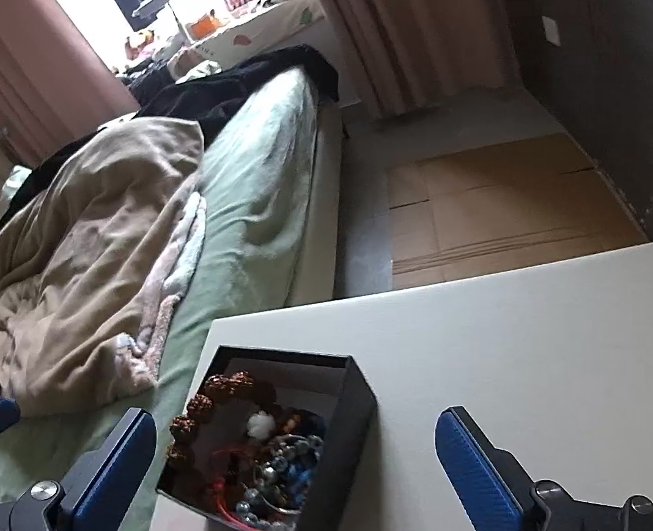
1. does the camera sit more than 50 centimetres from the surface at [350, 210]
yes
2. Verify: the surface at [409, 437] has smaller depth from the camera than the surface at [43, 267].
yes
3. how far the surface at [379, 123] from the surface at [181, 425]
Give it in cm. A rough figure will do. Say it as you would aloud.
one hundred fifty-four centimetres
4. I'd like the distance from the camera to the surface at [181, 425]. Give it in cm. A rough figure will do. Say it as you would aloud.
twenty centimetres
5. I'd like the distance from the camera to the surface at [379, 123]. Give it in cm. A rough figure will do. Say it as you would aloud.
one hundred fifty-three centimetres
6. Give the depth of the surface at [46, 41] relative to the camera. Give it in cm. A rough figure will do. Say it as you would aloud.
one hundred eighteen centimetres
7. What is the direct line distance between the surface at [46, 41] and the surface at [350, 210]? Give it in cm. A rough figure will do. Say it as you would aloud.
one hundred sixty-five centimetres
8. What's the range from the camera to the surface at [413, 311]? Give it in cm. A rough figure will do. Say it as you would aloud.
twenty-nine centimetres
